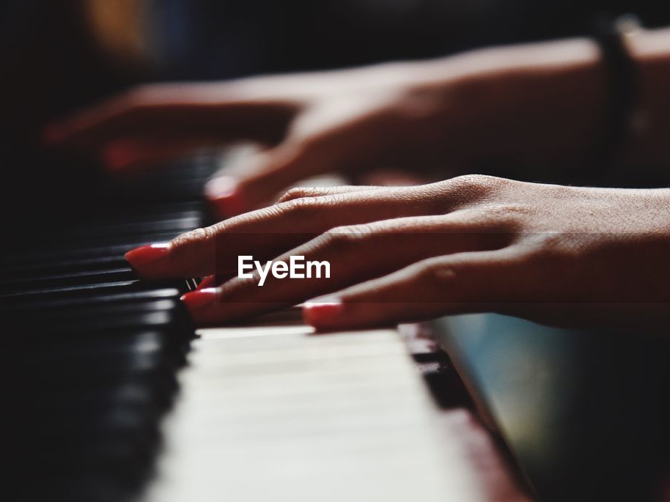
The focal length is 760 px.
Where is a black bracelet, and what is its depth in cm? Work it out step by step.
Pixel: (616, 88)
Endpoints: (605, 174), (620, 17)
Span in pixels = sqrt((620 - 605)^2 + (174 - 17)^2) = 158 px
Actual span ≈ 5.5 cm
Distance = focal length * actual span / span in pixels = 760 * 5.5 / 158 = 26.5 cm
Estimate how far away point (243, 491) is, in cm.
10.8
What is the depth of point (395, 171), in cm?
28.5
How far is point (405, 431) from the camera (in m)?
0.119
